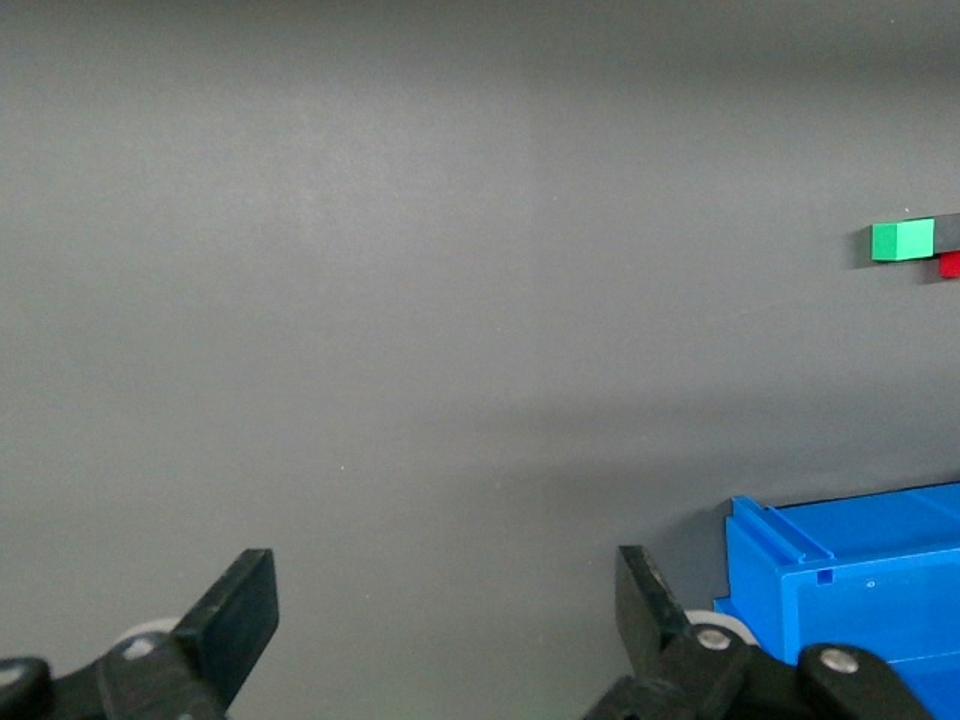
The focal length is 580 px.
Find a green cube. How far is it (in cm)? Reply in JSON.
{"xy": [897, 240], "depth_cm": 54.3}
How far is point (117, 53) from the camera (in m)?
0.520
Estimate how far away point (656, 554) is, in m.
0.619
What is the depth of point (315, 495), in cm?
59.6
